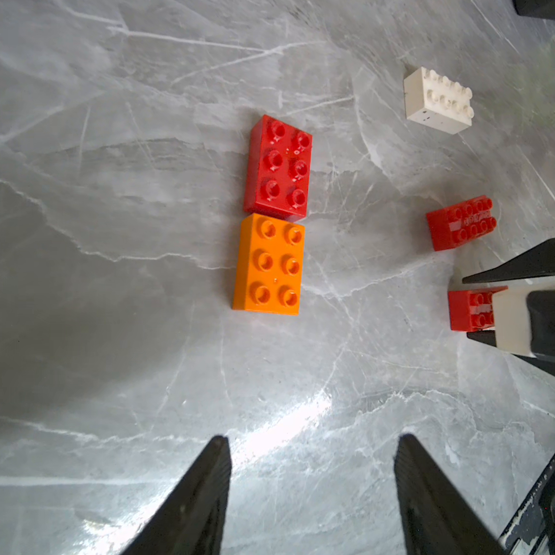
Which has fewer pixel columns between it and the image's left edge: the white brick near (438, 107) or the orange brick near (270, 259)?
The orange brick

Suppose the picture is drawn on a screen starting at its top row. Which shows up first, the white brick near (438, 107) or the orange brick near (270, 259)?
The white brick

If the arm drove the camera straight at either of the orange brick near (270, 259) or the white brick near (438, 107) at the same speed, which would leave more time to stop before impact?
The white brick

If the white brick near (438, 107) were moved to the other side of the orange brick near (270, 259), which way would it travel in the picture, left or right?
Left

